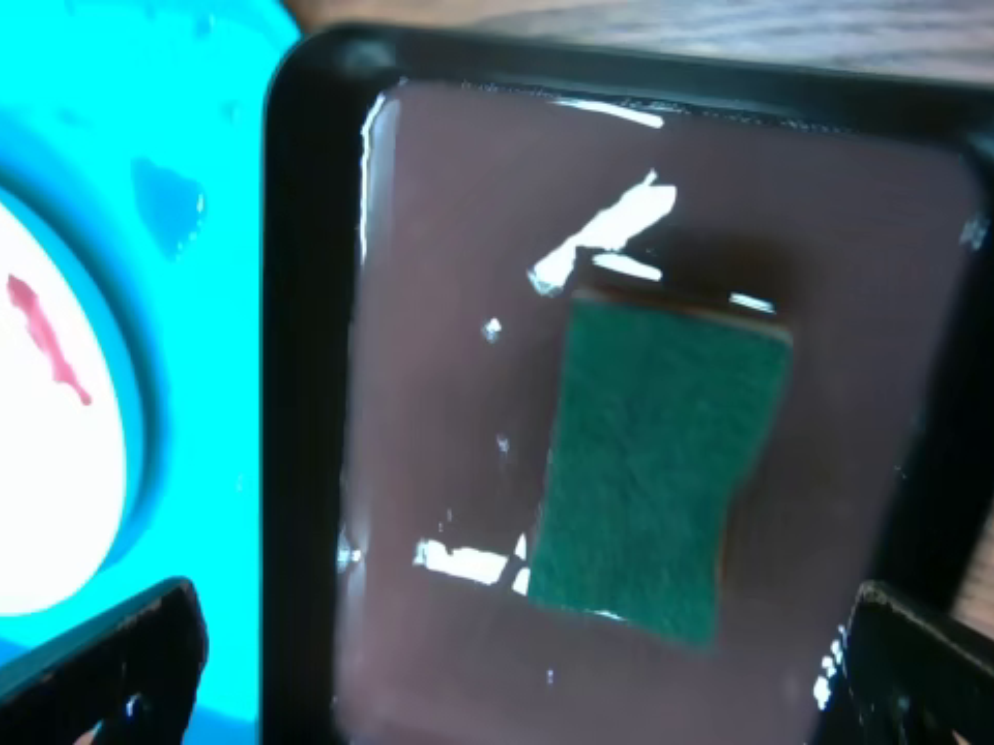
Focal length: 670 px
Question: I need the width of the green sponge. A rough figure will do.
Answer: 5 cm

